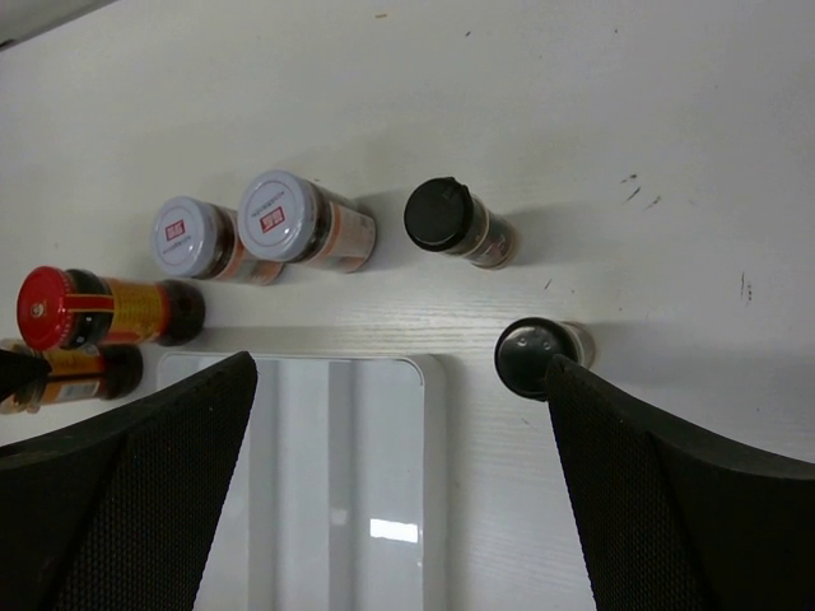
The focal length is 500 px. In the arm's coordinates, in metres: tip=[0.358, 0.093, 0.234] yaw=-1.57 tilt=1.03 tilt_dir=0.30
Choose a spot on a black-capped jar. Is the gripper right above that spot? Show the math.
Black-capped jar: at (448, 222)
Where the gripper would land: (509, 359)
Error right in the picture ≈ -0.032 m
Error up in the picture ≈ 0.072 m
Picture right, in the arm's axes = (cos(yaw), sin(yaw)) = (cos(-1.57), sin(-1.57)) = (0.001, -1.000)
Picture up, in the arm's axes = (-sin(yaw), cos(yaw)) = (1.000, 0.001)
Move = error right * picture right + error up * picture up = -0.032 * (0.001, -1.000) + 0.072 * (1.000, 0.001) = (0.072, 0.032) m
New position = tip + move = (0.358, 0.093) + (0.072, 0.032) = (0.430, 0.125) m
Distance to move = sqrt(0.072^2 + 0.032^2) = 0.079 m
Lined up (within 0.02 m)? 0.079 >= 0.02, so no
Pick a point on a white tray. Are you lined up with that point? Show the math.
White tray: at (333, 525)
Where the gripper would land: (509, 359)
Error right in the picture ≈ -0.179 m
Error up in the picture ≈ -0.140 m
Picture right, in the arm's axes = (cos(yaw), sin(yaw)) = (cos(-1.57), sin(-1.57)) = (0.001, -1.000)
Picture up, in the arm's axes = (-sin(yaw), cos(yaw)) = (1.000, 0.001)
Move = error right * picture right + error up * picture up = -0.179 * (0.001, -1.000) + (-0.140) * (1.000, 0.001) = (-0.140, 0.179) m
New position = tip + move = (0.358, 0.093) + (-0.140, 0.179) = (0.218, 0.272) m
Distance to move = sqrt((-0.140)^2 + 0.179^2) = 0.227 m
Lined up (within 0.02 m)? 0.227 >= 0.02, so no
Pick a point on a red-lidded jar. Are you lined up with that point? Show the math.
Red-lidded jar: at (69, 308)
Where the gripper would land: (509, 359)
Error right in the picture ≈ -0.328 m
Error up in the picture ≈ 0.032 m
Picture right, in the arm's axes = (cos(yaw), sin(yaw)) = (cos(-1.57), sin(-1.57)) = (0.001, -1.000)
Picture up, in the arm's axes = (-sin(yaw), cos(yaw)) = (1.000, 0.001)
Move = error right * picture right + error up * picture up = -0.328 * (0.001, -1.000) + 0.032 * (1.000, 0.001) = (0.032, 0.328) m
New position = tip + move = (0.358, 0.093) + (0.032, 0.328) = (0.390, 0.421) m
Distance to move = sqrt(0.032^2 + 0.328^2) = 0.330 m
Lined up (within 0.02 m)? 0.330 >= 0.02, so no
